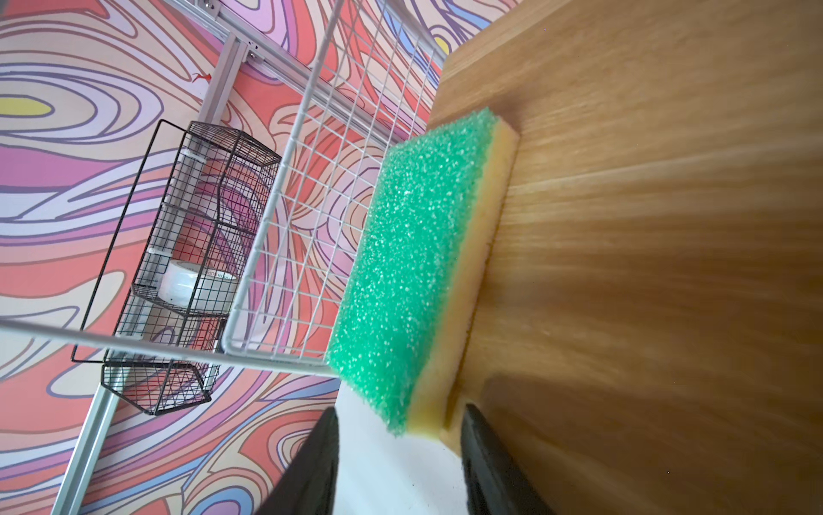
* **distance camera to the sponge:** 10.9 centimeters
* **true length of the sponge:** 11.1 centimeters
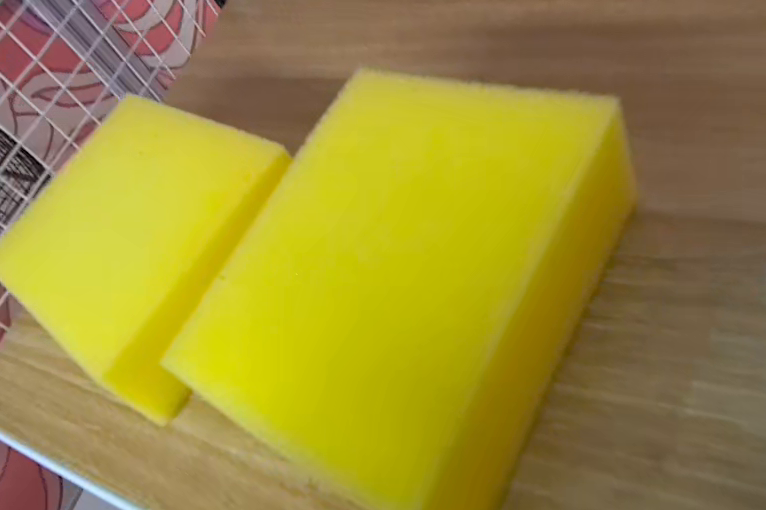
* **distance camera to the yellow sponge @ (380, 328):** 12.8 centimeters
